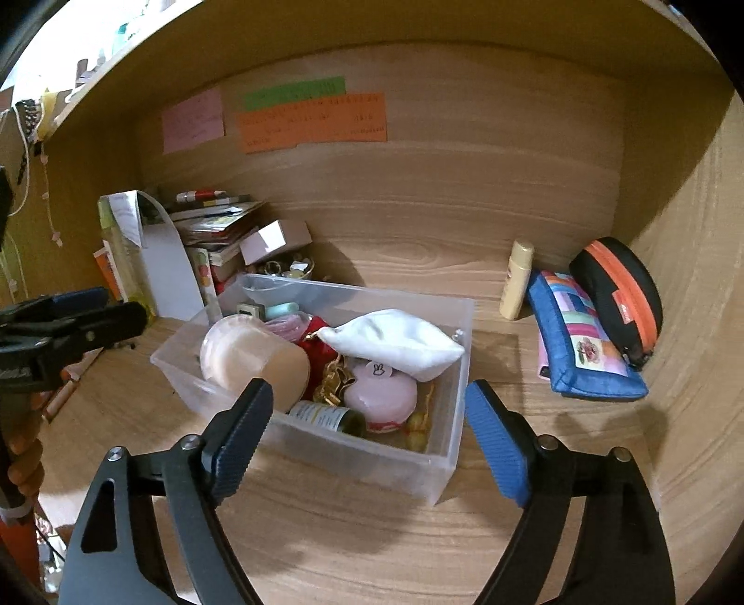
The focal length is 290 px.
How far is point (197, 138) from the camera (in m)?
0.334
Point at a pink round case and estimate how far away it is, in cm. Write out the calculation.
Position in the image: (381, 396)
Edges: (343, 390), (416, 405)
Span in the image = √((416 - 343)² + (405 - 390)²) = 75 px
True span ≈ 5.8 cm
Depth = focal length × true span / span in the image = 290 × 5.8 / 75 = 22.4 cm
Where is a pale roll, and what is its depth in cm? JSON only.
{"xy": [251, 355], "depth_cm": 17.5}
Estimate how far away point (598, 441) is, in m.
0.183
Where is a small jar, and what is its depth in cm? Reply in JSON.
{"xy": [326, 416], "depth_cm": 18.7}
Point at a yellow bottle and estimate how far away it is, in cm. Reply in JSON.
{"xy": [516, 279], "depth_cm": 30.9}
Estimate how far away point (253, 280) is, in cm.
32.0
